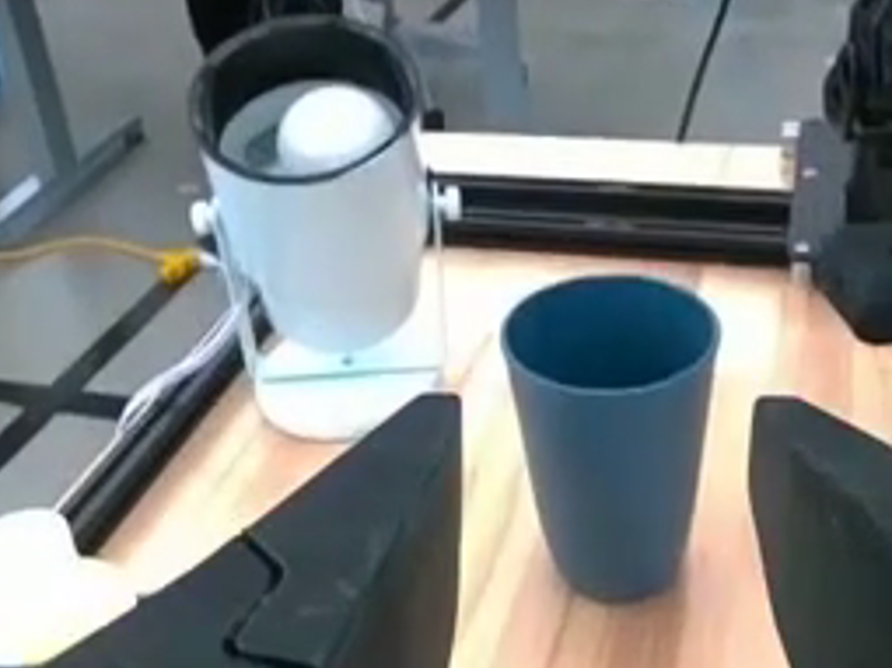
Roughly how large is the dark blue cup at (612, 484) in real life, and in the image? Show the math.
Physical size ≈ 13.4 cm
Endpoints: (612, 278), (612, 599)
Size in the image = 599 − 278 = 321 px
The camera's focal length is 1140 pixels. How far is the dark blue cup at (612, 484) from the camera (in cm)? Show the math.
Depth = focal length × physical size / size in the image = 1140 × 13.4 / 321 = 47.6 cm
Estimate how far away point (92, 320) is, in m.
2.330
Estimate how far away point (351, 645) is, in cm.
6.5
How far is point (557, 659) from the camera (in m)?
0.458
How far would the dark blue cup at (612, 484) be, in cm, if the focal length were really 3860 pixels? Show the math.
Depth = focal length × physical size / size in the image = 3860 × 13.4 / 321 = 161.1 cm
